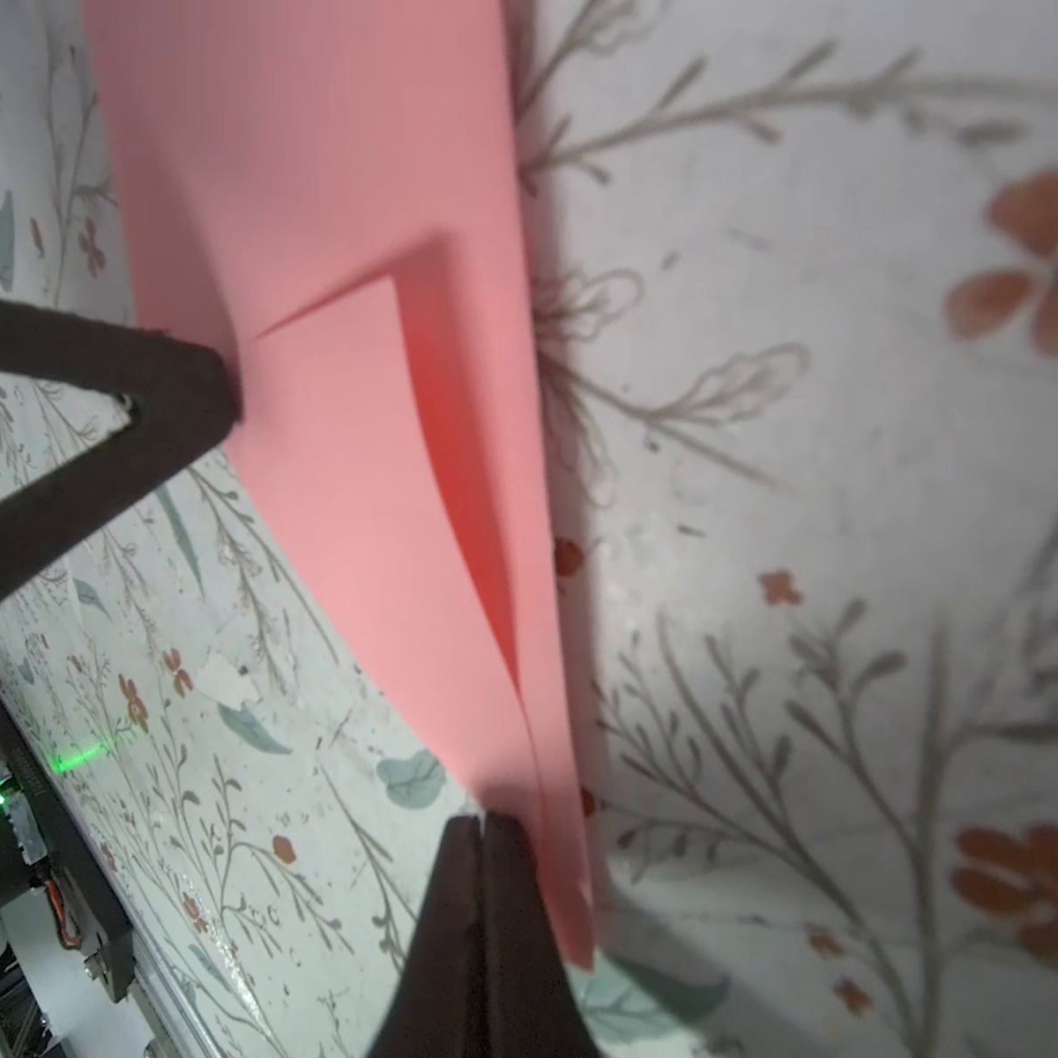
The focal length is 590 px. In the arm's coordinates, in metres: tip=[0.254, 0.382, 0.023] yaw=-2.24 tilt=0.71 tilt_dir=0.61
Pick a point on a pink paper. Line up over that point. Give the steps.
Pink paper: at (310, 126)
Spot straight below the gripper: (496, 834)
Offset right in the picture: about -0.027 m
Offset up in the picture: about 0.100 m
Picture right, in the arm's axes = (cos(yaw), sin(yaw)) = (cos(-2.24), sin(-2.24)) = (-0.620, -0.784)
Picture up, in the arm's axes = (-sin(yaw), cos(yaw)) = (0.784, -0.620)
Move = offset right * picture right + offset up * picture up = -0.027 * (-0.620, -0.784) + 0.100 * (0.784, -0.620) = (0.095, -0.041) m
New position = tip + move = (0.254, 0.382) + (0.095, -0.041) = (0.349, 0.341) m
Length of the move = sqrt(0.095^2 + (-0.041)^2) = 0.103 m
Lined up before moving (within 0.02 m)? 0.103 >= 0.02, so no
